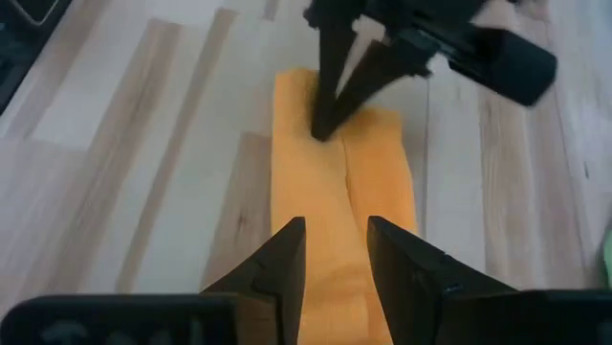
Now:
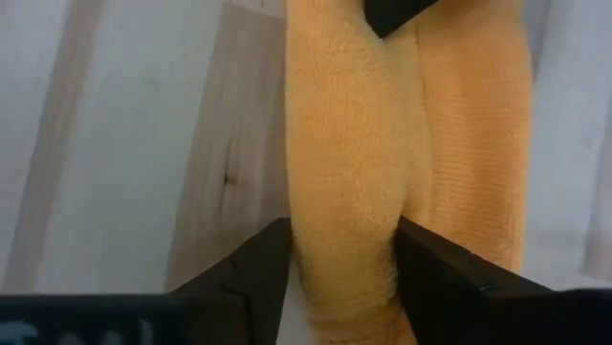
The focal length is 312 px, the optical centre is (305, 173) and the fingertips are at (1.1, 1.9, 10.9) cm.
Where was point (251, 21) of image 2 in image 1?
[255, 140]
